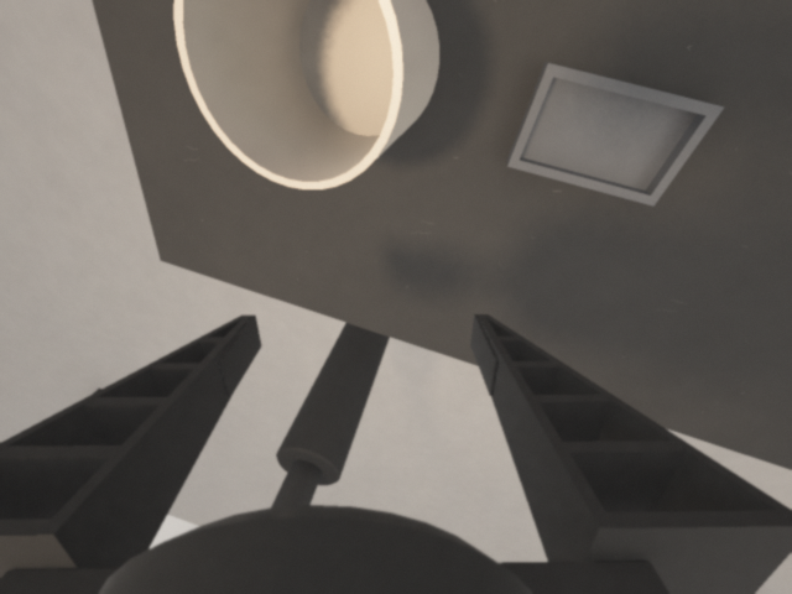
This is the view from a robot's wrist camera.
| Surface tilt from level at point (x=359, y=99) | 0° |
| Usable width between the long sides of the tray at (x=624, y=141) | 3.8 cm |
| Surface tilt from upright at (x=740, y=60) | 90° |
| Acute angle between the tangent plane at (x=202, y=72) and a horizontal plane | 90° |
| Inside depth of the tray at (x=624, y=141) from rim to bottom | 0.8 cm |
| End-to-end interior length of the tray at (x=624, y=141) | 7.0 cm |
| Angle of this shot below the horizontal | 51° |
